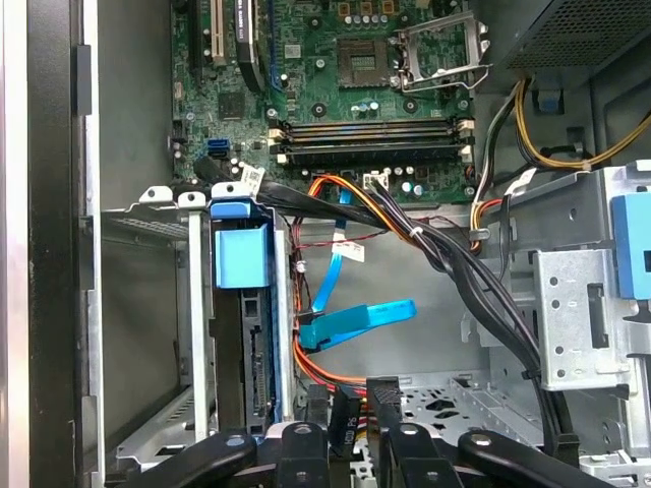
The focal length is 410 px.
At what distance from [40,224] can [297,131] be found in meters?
0.20

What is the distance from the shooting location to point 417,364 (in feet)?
1.10

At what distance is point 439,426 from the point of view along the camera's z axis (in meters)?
0.25

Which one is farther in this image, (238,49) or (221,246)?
(238,49)

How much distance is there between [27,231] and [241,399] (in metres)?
0.12

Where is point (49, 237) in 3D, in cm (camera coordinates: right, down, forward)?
(-11.3, -0.5, 16.6)

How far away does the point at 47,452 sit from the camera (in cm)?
16.1

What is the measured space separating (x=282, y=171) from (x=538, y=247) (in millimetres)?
193

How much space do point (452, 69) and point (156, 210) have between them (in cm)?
24.8

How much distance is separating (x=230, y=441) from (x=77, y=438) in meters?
0.10

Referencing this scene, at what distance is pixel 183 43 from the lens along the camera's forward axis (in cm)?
33.3

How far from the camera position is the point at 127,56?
0.786 ft

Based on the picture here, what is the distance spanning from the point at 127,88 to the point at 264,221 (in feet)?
0.41

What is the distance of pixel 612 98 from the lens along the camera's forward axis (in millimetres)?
318

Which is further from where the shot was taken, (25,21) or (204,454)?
(25,21)

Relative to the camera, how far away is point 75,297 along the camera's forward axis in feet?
0.55

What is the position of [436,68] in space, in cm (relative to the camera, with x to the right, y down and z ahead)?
(9.3, -14.8, 32.9)

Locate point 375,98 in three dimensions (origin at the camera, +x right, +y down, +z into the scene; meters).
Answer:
(0.043, -0.123, 0.330)

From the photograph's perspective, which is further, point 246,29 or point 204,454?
point 246,29

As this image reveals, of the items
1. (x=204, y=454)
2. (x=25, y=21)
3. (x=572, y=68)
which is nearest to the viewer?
(x=204, y=454)

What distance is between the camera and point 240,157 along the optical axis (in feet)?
1.07

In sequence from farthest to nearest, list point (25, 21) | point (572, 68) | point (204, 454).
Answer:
1. point (572, 68)
2. point (25, 21)
3. point (204, 454)

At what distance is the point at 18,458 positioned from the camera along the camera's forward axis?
161 millimetres
